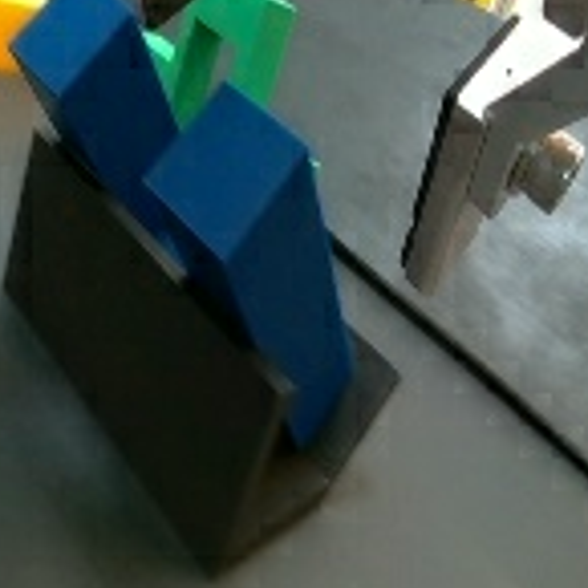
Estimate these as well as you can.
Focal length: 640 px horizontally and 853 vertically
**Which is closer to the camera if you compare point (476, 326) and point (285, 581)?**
It looks like point (285, 581) is nearer.

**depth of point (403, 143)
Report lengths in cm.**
The camera is 44.0 cm from point (403, 143).

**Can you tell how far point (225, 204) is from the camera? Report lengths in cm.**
About 14.7 cm.

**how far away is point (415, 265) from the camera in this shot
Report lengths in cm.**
Roughly 12.7 cm.

